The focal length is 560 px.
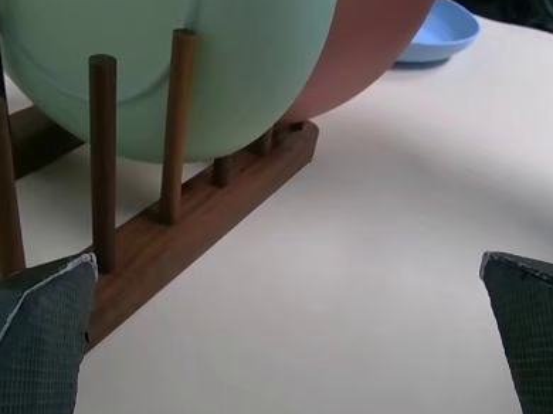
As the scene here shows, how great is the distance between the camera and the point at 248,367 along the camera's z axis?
20.0cm

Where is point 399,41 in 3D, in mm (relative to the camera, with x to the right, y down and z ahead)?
(57, -78, 270)

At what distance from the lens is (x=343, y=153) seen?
338 mm

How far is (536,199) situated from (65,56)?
26.8 centimetres

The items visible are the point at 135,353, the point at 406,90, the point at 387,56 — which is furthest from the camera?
the point at 406,90

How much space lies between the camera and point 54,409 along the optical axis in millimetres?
78

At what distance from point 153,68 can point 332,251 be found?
0.116 metres

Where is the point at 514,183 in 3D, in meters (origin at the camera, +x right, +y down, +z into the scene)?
(0.142, -0.014, 0.345)

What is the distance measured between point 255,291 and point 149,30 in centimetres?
11.0

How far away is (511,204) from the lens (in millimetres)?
324

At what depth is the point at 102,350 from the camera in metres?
0.194

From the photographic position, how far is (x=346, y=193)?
1.000 feet

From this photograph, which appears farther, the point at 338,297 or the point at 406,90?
the point at 406,90

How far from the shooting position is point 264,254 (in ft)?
0.830

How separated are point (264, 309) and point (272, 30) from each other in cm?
10.8

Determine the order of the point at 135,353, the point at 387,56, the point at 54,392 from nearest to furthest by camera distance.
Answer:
the point at 54,392
the point at 135,353
the point at 387,56

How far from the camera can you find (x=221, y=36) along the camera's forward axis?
0.618 ft

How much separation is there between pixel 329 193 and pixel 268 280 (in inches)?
3.12

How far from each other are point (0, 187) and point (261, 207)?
0.486ft

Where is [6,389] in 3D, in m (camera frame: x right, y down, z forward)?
(-0.032, 0.022, 0.064)

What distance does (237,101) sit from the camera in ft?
0.664

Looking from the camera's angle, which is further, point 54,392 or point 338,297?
point 338,297
